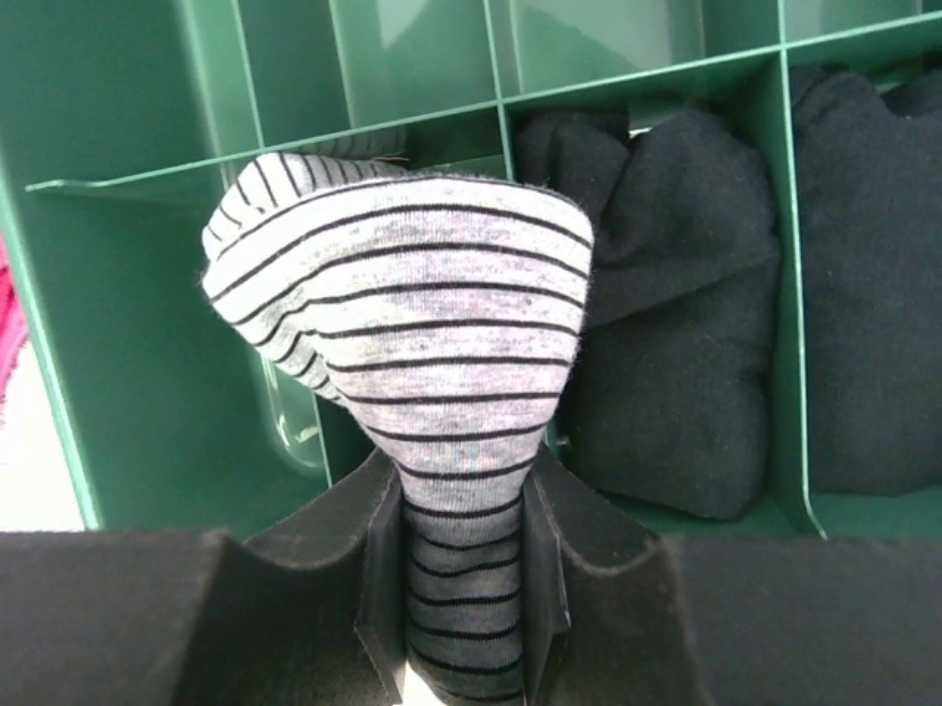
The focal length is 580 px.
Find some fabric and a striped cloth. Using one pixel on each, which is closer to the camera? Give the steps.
Fabric: pixel (869, 161), depth ≈ 12.8 cm
Striped cloth: pixel (433, 290), depth ≈ 9.1 cm
Compare the depths: 9.1 < 12.8
Closer to the camera: striped cloth
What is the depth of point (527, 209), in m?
0.094
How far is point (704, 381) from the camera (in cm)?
14.2
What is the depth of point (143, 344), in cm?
17.6
